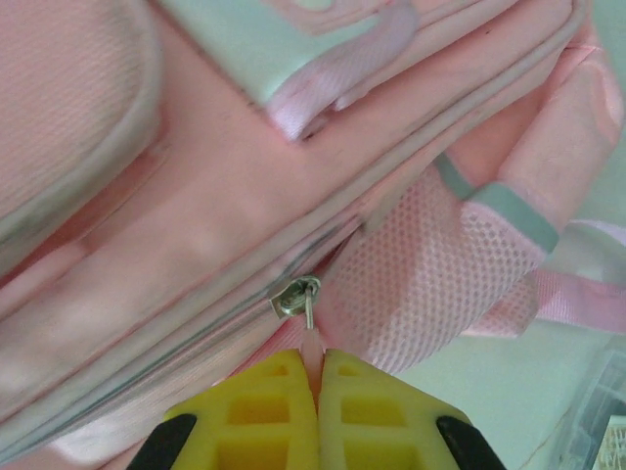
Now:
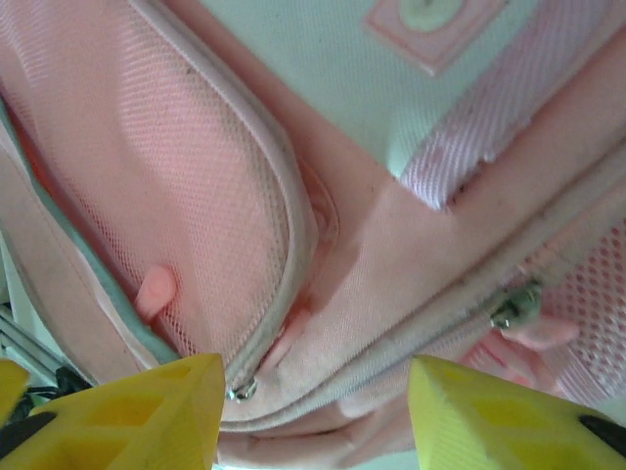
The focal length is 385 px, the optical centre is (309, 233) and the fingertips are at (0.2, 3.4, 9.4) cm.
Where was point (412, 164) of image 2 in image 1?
[283, 88]
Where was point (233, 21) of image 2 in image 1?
out of view
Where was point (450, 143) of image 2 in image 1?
[319, 76]
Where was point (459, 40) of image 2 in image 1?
[334, 21]
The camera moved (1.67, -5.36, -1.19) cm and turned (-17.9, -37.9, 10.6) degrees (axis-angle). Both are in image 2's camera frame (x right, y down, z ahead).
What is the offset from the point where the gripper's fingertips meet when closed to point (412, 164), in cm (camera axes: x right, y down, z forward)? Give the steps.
Same point in image 1: (283, 88)
Lens distortion: small
Without the rotation = (283, 88) rotated by (17.9, 37.9, -10.6) degrees = (539, -145)
Parallax in y = -145 - 164 = -309 px
Pixels from centre = -145 - 233 = -378 px
Depth = (focal length * move down - pixels from centre * move ahead) / parallax = (385 * (-5.36) - (-378) * (-1.19)) / (-309) = (-2063.6 - 449.82) / (-309) = -2513.42 / (-309) = 8.1 cm
Right of the camera = (x - centre x) * depth / focal length = (412 - 309) * 8.1 / 385 = 2.2 cm
Down from the camera = (y - centre y) * depth / focal length = (164 - 233) * 8.1 / 385 = -1.5 cm
From the fingertips = (right, down, depth) - fingertips = (2.2, -1.5, 8.1) - (0.2, 3.4, 9.4) = (2.0, -4.9, -1.3) cm
Between the fingers? no
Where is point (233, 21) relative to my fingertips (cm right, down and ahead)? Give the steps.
Same point in image 1: out of view, so can't triangulate
Depth by eye ≈ 10.8 cm
Right of the camera = (x - centre x) * depth / focal length = (233 - 309) * 10.8 / 385 = -2.1 cm
Down from the camera = (y - centre y) * depth / focal length = (21 - 233) * 10.8 / 385 = -5.9 cm
From the fingertips = (right, down, depth) - fingertips = (-2.1, -5.9, 10.8) - (0.2, 3.4, 9.4) = (-2.3, -9.3, 1.4) cm
Between the fingers? no
